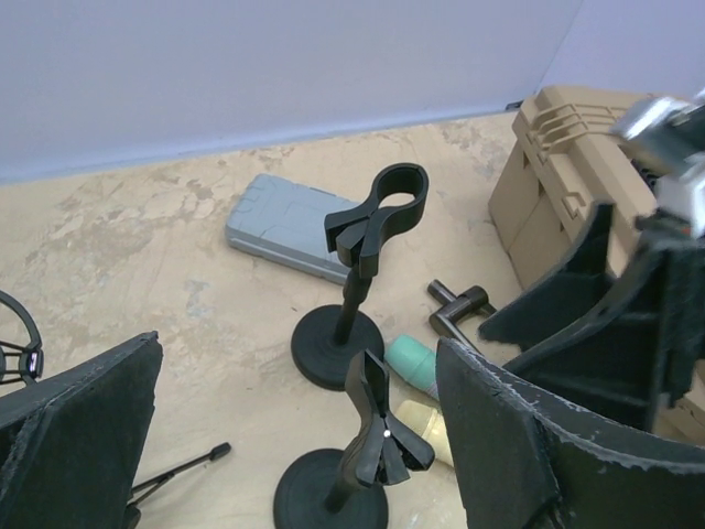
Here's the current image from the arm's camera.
1. What depth does the camera see point 188,65 at, in cm? Reply in plain English.
In this image, the depth of point 188,65 is roughly 65.3 centimetres.
2. Is it more than 22 centimetres from the camera to point 382,190? Reply YES or NO.
YES
3. Distance of point 517,433 from the lens, in cm? Reply in plain English.
The distance between the camera and point 517,433 comes out to 8.8 centimetres.
4. Camera distance of point 126,135, in cm? Reply in plain English.
From the lens, point 126,135 is about 68.9 centimetres away.
5. depth from camera for point 446,279
Report lengths in cm. Reply in plain English.
Judging by eye, point 446,279 is 66.1 centimetres from the camera.
6. Estimate the camera's range to point 214,467. Report lengths in cm. Reply in plain English.
Seen from the camera, point 214,467 lies at a depth of 45.2 centimetres.
